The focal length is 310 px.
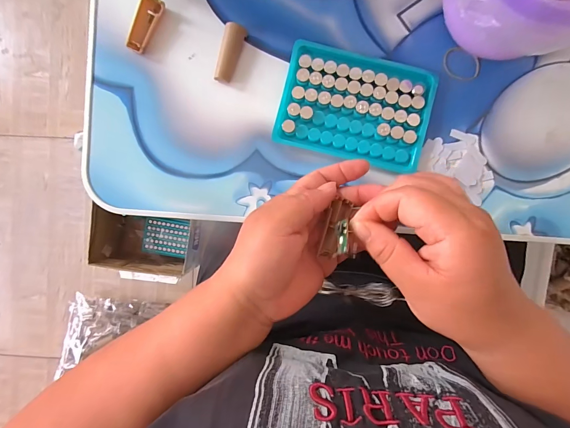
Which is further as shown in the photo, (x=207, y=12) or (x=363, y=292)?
(x=207, y=12)

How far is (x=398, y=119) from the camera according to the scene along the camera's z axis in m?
0.271

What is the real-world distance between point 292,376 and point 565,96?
1.100 ft

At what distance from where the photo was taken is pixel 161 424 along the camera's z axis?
17.4 cm

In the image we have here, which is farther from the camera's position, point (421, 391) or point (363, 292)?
point (363, 292)

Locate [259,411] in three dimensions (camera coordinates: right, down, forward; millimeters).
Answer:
(-13, 106, 164)

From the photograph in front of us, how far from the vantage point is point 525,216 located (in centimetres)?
27.8

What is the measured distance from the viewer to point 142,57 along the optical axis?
286mm

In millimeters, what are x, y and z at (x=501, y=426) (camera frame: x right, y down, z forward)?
(115, 113, 163)

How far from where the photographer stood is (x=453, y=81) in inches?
10.90

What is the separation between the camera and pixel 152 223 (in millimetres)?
776

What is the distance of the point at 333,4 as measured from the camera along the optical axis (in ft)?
0.929

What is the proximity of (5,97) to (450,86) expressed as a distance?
1.110 metres

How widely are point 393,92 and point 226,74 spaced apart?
151mm

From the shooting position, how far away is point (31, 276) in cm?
82.8

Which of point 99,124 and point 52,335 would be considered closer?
point 99,124

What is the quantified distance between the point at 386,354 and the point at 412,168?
0.158 metres

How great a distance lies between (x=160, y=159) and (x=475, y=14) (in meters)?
0.279

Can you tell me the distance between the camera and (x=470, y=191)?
277 mm

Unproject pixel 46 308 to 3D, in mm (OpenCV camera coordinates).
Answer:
(-653, 260, 838)

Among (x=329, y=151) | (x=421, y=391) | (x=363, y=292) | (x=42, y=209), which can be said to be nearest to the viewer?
(x=421, y=391)

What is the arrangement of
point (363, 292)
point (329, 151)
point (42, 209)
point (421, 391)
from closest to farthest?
point (421, 391), point (363, 292), point (329, 151), point (42, 209)

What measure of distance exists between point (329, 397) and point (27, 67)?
3.660 feet
